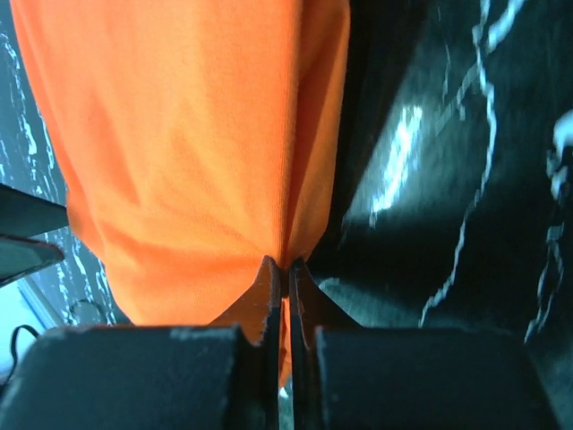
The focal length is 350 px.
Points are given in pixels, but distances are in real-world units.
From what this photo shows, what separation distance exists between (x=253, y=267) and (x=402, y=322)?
6.1 cm

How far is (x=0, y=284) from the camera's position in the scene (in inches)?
9.24

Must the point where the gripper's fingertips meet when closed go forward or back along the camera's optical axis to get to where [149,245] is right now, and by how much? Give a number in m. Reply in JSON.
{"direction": "forward", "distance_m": 0.041}

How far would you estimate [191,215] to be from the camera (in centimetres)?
16.1

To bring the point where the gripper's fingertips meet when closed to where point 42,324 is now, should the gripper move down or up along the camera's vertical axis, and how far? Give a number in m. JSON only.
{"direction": "down", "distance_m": 0.172}

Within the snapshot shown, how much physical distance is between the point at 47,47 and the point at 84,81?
0.131 feet

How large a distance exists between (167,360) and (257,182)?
0.10 meters

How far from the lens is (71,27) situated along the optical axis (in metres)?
0.18

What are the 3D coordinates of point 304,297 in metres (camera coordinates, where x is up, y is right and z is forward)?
(-0.022, 0.004, 0.098)

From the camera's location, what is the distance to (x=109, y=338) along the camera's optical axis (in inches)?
1.33

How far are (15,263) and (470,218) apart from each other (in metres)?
0.27

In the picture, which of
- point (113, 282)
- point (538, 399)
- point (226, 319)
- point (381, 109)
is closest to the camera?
point (538, 399)

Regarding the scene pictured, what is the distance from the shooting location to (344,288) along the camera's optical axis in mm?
141

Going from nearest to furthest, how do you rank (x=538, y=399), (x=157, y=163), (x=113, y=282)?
(x=538, y=399) < (x=157, y=163) < (x=113, y=282)

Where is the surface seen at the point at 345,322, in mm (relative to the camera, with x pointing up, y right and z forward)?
(-24, 13, 83)

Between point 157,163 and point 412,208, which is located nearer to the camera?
point 412,208

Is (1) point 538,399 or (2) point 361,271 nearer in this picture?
(1) point 538,399

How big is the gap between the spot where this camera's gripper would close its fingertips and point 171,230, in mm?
63

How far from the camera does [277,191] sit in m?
0.12

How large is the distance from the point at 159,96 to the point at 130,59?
0.087 ft

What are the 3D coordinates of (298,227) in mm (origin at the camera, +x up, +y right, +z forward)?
(-3, 3, 126)

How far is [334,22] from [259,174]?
54 mm

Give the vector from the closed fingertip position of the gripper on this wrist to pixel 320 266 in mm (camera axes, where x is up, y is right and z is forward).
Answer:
(0, 14, -3)

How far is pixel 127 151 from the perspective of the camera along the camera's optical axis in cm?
18.3

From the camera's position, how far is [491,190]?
9.6 centimetres

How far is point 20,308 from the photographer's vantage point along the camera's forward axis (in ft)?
2.39

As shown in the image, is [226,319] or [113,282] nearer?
[226,319]
